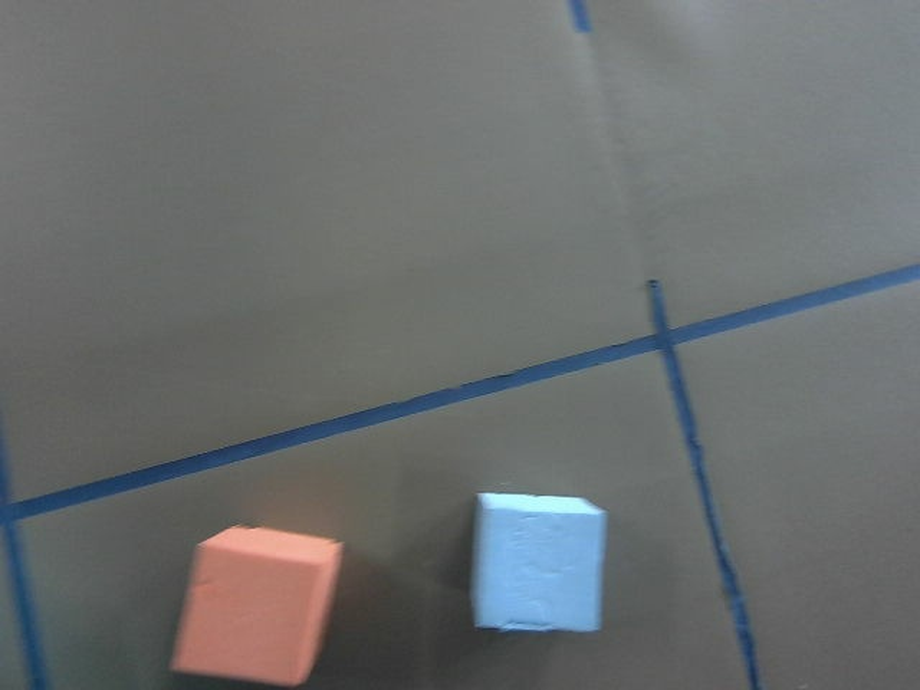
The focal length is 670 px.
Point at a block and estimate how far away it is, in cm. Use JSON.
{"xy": [538, 549], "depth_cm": 33.9}
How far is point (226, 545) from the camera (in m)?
0.336
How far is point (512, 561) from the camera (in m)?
0.338
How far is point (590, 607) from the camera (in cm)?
33.8
